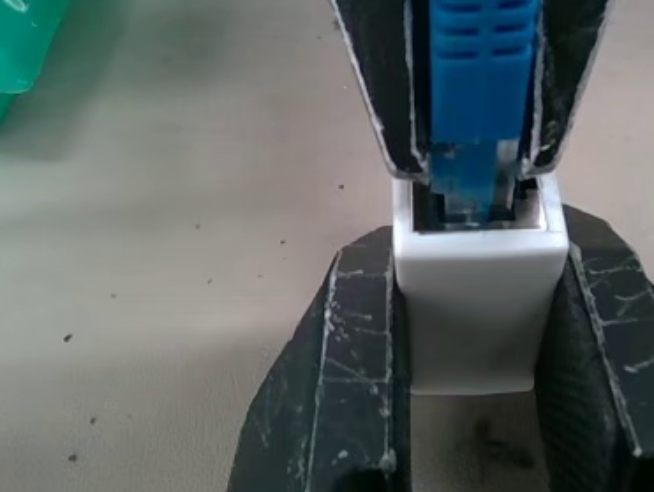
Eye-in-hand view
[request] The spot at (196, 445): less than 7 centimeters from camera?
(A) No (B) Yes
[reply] (A)
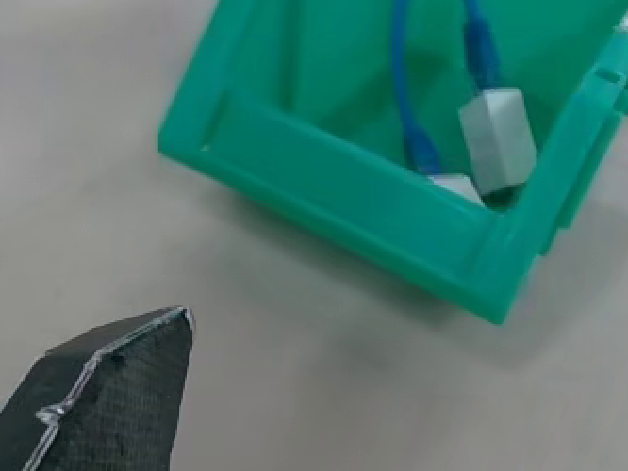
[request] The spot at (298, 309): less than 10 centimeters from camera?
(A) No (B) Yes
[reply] (A)
